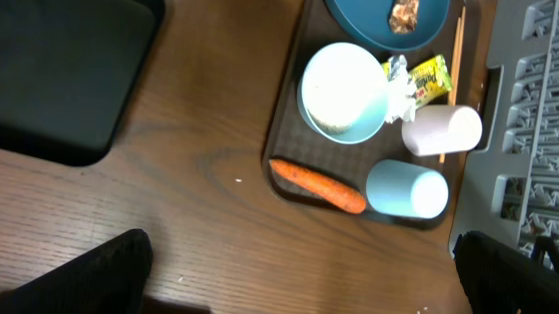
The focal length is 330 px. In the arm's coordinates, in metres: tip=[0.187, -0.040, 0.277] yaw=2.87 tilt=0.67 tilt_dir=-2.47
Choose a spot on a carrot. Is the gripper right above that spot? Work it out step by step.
Carrot: pixel (317, 186)
Where the gripper would land: (194, 180)
Error right in the picture ~ 0.137 m
Error up in the picture ~ -0.008 m
Picture right, in the arm's axes = (cos(yaw), sin(yaw)) = (cos(2.87), sin(2.87)) = (-0.963, 0.268)
Picture up, in the arm's axes = (-sin(yaw), cos(yaw)) = (-0.268, -0.963)
Move = error right * picture right + error up * picture up = 0.137 * (-0.963, 0.268) + (-0.008) * (-0.268, -0.963) = (-0.130, 0.044) m
New position = tip + move = (0.187, -0.040) + (-0.130, 0.044) = (0.057, 0.004) m
Distance to move = sqrt((-0.130)**2 + 0.044**2) = 0.137 m
Lined up (within 0.02 m)? 0.137 >= 0.02, so no
